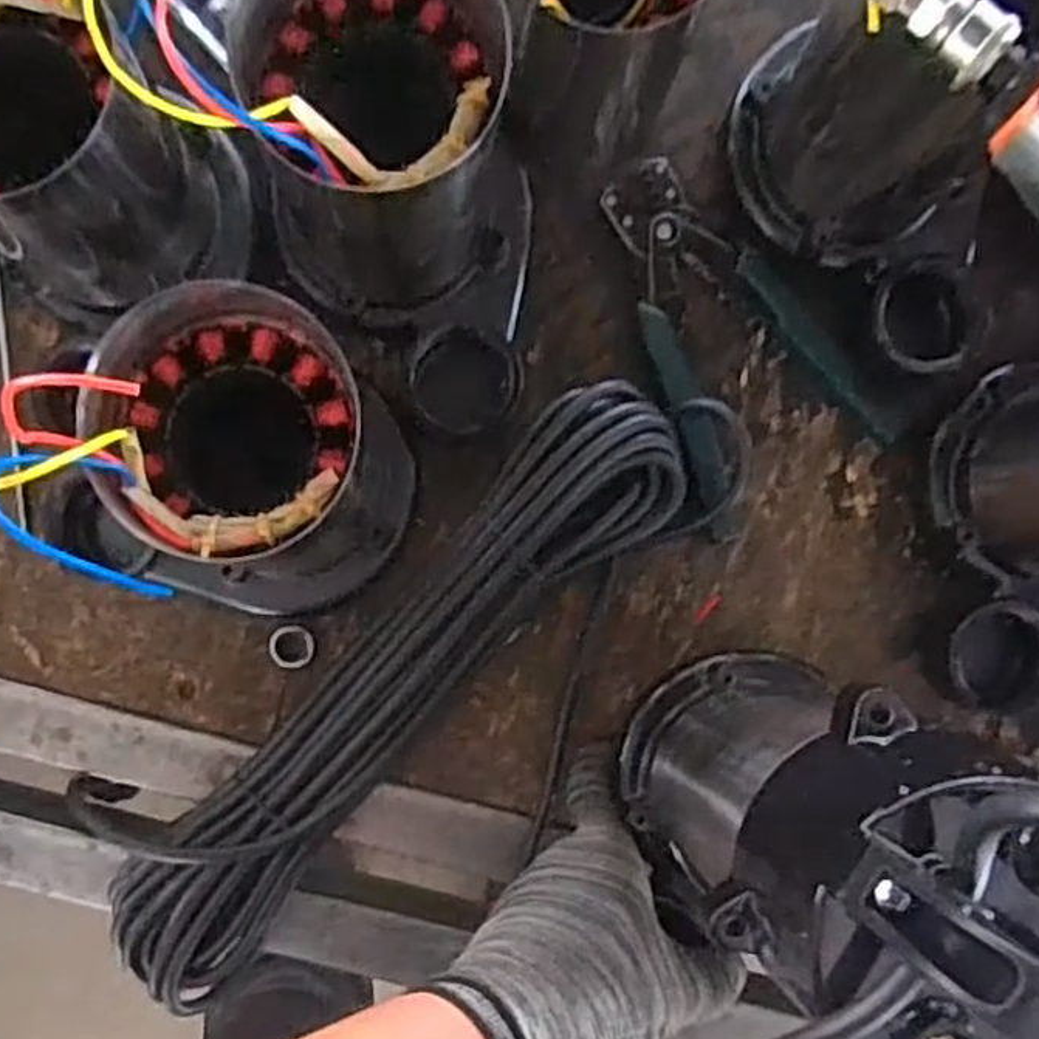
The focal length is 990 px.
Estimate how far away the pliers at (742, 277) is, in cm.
48.9
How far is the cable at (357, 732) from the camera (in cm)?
47.7
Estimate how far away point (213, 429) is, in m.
0.355
